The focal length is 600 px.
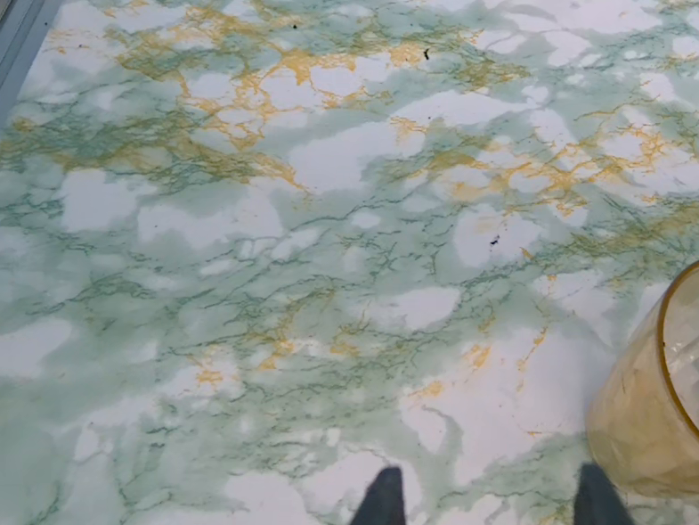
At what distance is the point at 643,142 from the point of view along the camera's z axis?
412mm

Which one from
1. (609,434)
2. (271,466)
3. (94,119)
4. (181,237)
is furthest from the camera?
(94,119)

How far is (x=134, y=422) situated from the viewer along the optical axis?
36.1 centimetres

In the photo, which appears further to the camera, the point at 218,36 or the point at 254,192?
the point at 218,36

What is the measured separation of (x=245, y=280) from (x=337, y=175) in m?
0.086

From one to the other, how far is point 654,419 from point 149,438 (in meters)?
0.254

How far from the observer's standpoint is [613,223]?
38.8cm

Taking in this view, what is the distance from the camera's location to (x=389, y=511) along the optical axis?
89mm

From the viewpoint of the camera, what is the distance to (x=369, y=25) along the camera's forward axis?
46.4 centimetres

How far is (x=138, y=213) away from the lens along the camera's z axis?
0.408m

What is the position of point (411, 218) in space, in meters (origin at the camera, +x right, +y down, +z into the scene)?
(0.044, -0.028, 0.397)

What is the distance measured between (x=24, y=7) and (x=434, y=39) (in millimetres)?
316

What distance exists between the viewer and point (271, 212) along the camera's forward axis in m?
0.404

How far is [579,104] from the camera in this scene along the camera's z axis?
428 mm

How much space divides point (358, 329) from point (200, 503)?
0.109 meters

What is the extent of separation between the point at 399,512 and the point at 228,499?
271 mm

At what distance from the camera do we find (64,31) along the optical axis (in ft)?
1.529

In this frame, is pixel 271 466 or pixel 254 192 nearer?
pixel 271 466

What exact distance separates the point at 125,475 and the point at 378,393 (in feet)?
0.419

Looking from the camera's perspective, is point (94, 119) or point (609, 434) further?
point (94, 119)

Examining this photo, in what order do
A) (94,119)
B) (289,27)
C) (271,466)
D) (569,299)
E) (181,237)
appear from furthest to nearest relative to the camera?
(289,27) > (94,119) > (181,237) > (569,299) > (271,466)

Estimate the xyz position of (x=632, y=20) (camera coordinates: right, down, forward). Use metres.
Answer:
(0.244, -0.194, 0.459)

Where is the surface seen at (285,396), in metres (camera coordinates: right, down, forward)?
(-0.030, 0.065, 0.360)
